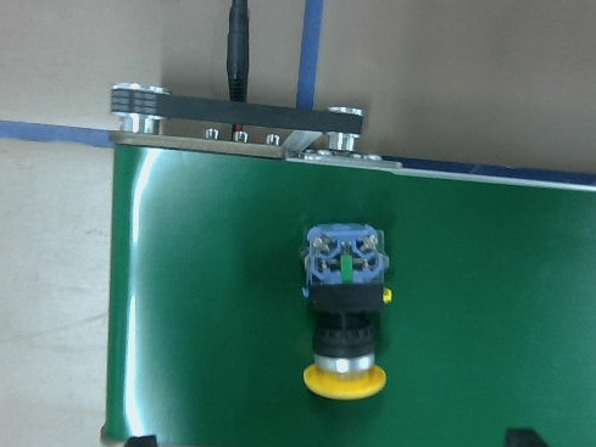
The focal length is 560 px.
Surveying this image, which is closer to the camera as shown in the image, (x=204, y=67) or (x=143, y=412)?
(x=143, y=412)

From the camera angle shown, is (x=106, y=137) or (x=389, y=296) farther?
(x=106, y=137)

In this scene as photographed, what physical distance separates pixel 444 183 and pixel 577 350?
12.6 centimetres

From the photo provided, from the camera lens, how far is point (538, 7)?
36.2 cm

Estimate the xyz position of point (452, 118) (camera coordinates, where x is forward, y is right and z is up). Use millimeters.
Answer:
(369, 100, 68)

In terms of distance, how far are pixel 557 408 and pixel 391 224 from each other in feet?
0.487

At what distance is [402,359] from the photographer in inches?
12.27

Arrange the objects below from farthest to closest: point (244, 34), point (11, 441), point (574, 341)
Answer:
point (11, 441) → point (244, 34) → point (574, 341)

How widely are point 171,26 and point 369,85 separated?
12.8cm

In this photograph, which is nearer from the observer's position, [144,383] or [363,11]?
[144,383]

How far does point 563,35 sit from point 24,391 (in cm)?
42.4

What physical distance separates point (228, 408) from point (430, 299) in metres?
0.126

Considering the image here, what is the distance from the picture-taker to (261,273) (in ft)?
0.976

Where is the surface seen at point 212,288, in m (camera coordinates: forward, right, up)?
(0.296, -0.045, -0.034)

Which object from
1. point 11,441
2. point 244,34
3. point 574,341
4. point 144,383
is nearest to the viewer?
point 144,383

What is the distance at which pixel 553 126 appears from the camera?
14.78 inches

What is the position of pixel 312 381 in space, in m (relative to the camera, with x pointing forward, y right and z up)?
(0.299, 0.008, -0.085)

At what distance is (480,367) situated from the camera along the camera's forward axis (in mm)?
317

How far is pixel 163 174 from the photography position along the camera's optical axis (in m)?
0.285

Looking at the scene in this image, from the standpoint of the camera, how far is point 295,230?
29.6 centimetres

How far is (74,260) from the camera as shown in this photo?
14.22 inches

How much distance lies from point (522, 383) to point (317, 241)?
14.8cm

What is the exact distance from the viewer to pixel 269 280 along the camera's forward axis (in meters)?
0.298
